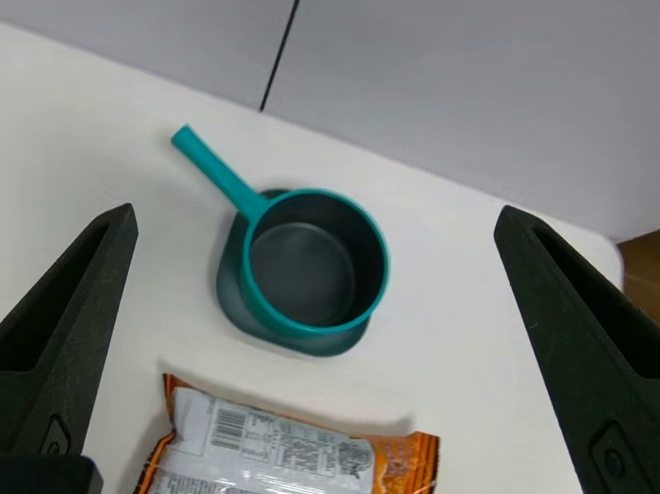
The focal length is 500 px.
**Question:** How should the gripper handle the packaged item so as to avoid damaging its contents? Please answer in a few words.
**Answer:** Grip it gently across its width.

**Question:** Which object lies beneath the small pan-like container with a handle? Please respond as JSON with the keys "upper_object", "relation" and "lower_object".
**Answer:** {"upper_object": "pan-like container", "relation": "on", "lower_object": "dark tray-like base"}

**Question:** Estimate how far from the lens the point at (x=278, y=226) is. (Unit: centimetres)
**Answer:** It's about 43.1 cm away.

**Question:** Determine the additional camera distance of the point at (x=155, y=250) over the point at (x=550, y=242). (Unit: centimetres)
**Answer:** That's about 29.0 cm.

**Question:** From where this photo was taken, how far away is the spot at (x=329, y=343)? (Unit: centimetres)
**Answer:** 38.1 cm, roughly.

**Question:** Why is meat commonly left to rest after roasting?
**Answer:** Resting allows the juices to redistribute, so that less liquid is lost when the meat is carved.

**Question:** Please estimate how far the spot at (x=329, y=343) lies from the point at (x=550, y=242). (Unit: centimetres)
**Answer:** Looks like 28.5 cm.

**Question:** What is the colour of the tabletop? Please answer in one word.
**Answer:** White

